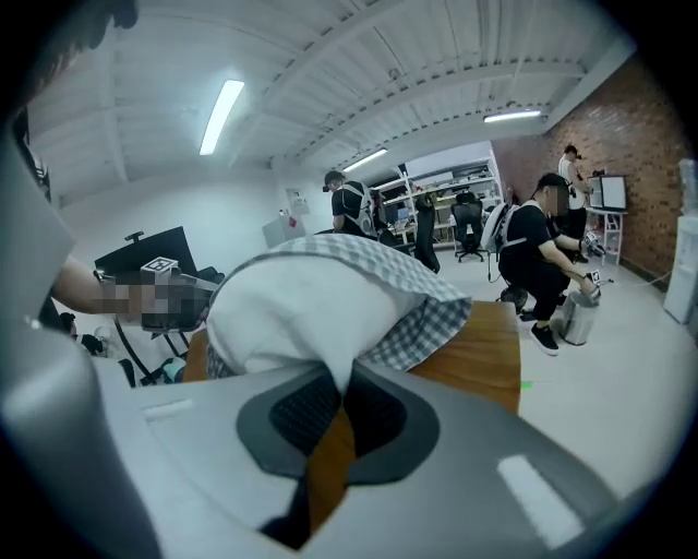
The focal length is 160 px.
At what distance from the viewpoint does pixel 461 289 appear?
1624 mm

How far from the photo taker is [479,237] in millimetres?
2111

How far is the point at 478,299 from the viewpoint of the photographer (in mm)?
1366
